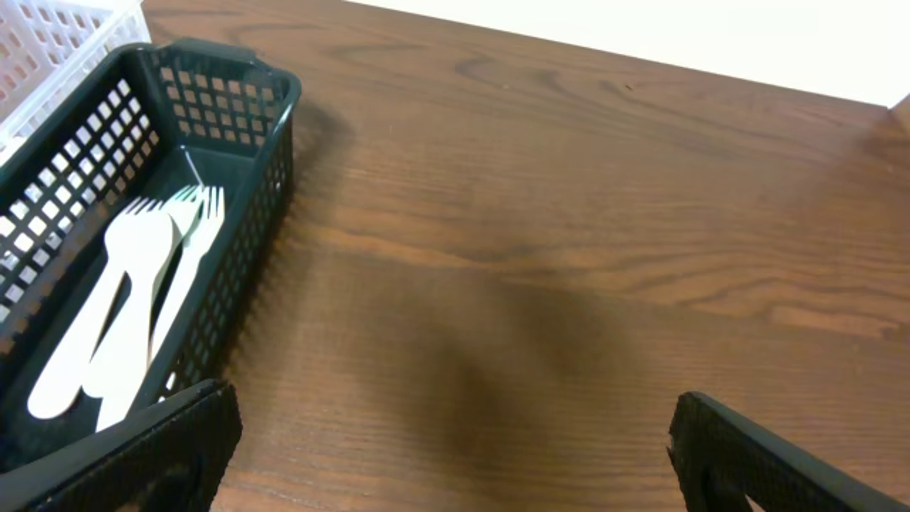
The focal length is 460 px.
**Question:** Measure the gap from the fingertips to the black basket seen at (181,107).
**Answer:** Approx. 356 mm.

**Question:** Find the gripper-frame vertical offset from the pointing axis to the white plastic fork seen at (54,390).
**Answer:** Down 106 mm.

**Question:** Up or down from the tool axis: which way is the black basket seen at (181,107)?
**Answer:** Up.

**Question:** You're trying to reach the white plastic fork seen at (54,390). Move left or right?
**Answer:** Left.

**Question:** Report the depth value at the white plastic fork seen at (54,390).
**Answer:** Approx. 258 mm.

